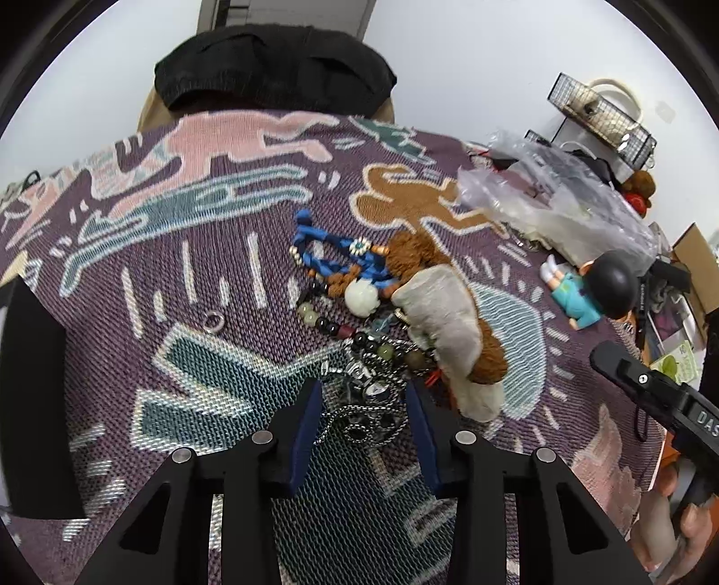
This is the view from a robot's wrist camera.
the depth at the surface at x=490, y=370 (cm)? Maybe 12.2 cm.
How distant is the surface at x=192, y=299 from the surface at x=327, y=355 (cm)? About 8.6 cm, straight-line.
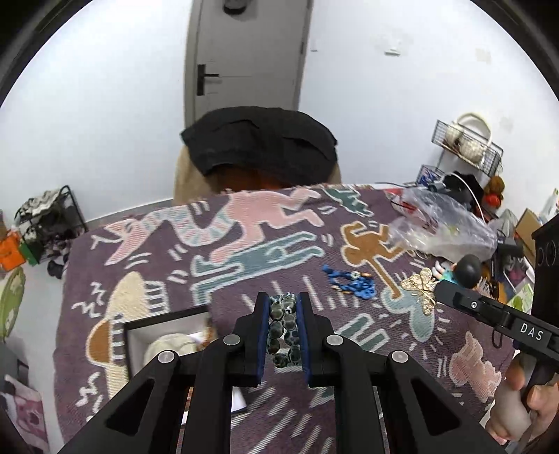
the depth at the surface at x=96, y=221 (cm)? Maybe 130.8 cm.
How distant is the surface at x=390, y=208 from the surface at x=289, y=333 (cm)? About 51.2 cm, straight-line.
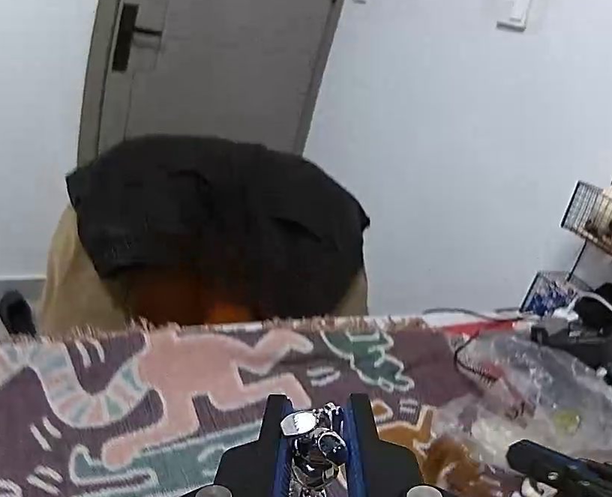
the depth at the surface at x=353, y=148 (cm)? Maybe 158.9 cm.
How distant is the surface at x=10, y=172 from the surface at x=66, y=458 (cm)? About 139.9 cm, straight-line.
